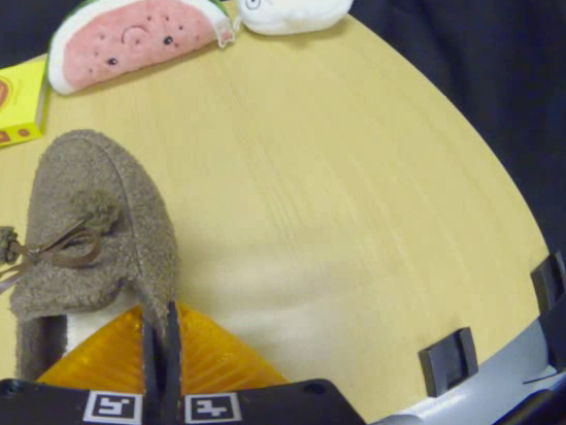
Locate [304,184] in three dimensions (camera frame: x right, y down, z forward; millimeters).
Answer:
(24, -35, 367)

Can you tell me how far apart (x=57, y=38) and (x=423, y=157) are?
1.813 ft

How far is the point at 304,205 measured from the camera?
0.353 meters

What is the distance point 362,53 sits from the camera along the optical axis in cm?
51.3

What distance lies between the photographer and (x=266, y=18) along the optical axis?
0.435 meters

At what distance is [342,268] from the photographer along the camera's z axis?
318mm

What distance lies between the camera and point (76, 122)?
0.400 meters

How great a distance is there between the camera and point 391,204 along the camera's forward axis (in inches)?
14.15

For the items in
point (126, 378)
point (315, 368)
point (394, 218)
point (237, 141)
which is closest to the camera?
point (126, 378)

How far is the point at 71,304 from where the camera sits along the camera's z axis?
0.375ft

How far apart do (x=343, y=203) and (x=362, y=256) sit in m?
0.069

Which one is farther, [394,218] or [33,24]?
[33,24]

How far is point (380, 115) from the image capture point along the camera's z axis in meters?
0.435

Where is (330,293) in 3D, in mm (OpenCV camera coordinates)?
(49, 87, 303)

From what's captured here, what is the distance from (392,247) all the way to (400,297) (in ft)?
0.200

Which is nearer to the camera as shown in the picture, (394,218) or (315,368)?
(315,368)

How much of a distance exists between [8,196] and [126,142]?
7.33 inches

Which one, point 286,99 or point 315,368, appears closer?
point 315,368

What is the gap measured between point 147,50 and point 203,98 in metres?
0.123

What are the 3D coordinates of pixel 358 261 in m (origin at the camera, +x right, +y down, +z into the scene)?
(0.077, 0.056, 0.322)

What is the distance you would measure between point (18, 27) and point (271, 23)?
1.899ft

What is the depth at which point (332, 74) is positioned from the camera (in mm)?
474

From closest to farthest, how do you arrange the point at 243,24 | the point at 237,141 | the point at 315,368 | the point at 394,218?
the point at 315,368
the point at 394,218
the point at 237,141
the point at 243,24
